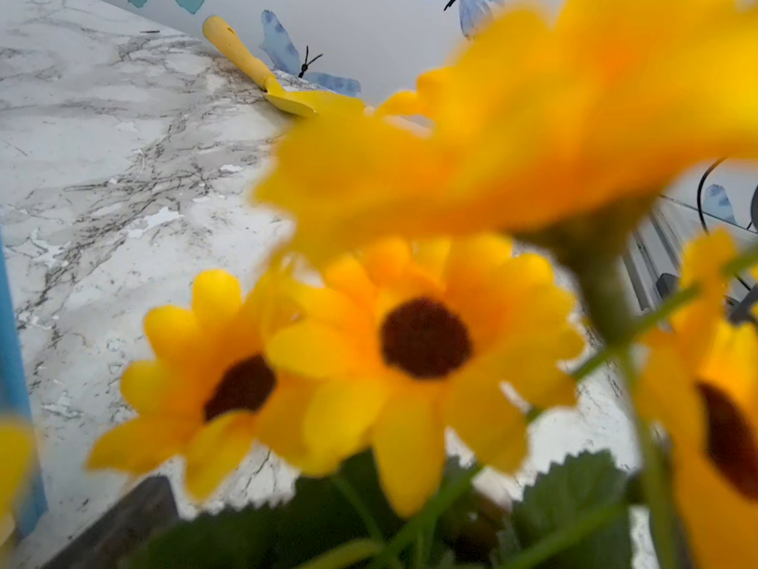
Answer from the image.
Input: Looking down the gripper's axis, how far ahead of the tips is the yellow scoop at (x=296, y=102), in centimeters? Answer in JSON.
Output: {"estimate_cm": 36.2}
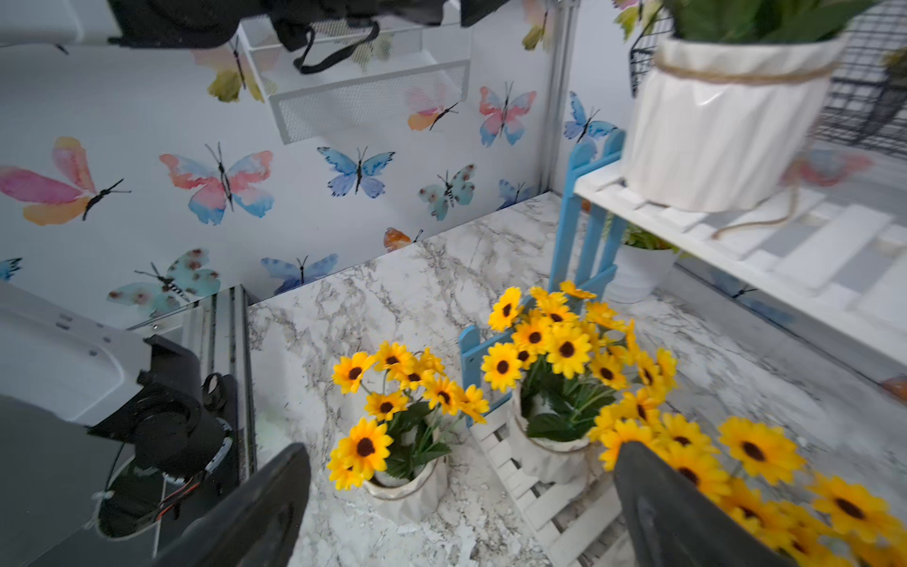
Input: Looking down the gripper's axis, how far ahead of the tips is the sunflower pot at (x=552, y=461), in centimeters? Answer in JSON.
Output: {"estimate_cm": 13.2}
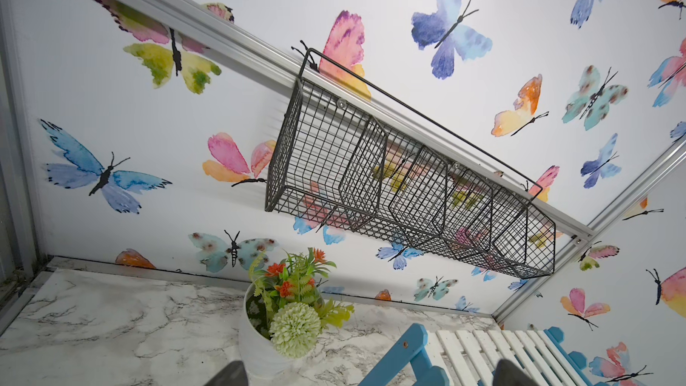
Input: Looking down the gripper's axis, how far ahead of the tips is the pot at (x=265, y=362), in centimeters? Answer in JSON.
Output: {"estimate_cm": 18.5}
